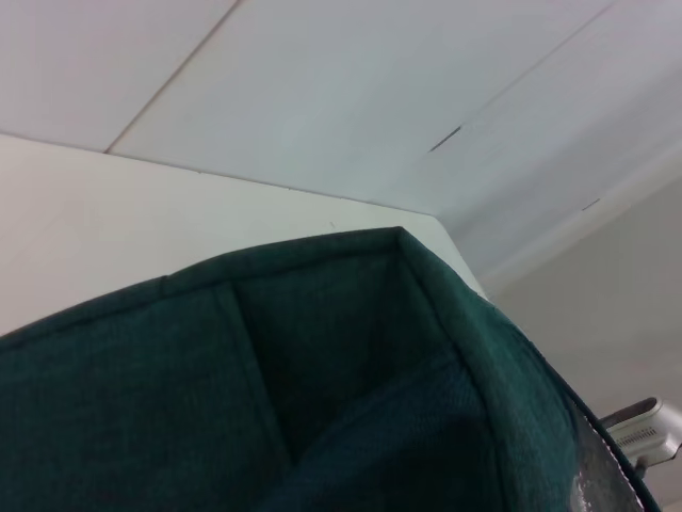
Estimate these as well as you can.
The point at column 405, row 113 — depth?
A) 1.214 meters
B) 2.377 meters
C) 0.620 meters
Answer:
C) 0.620 meters
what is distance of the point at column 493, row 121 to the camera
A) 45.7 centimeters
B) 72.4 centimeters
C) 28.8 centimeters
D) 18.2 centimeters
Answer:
B) 72.4 centimeters
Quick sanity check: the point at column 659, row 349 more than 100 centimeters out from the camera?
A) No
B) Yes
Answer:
B) Yes
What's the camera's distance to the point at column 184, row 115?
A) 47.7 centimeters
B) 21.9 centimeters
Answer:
A) 47.7 centimeters
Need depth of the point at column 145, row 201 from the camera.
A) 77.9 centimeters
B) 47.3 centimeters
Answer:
B) 47.3 centimeters
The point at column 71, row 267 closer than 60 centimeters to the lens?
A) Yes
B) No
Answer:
A) Yes
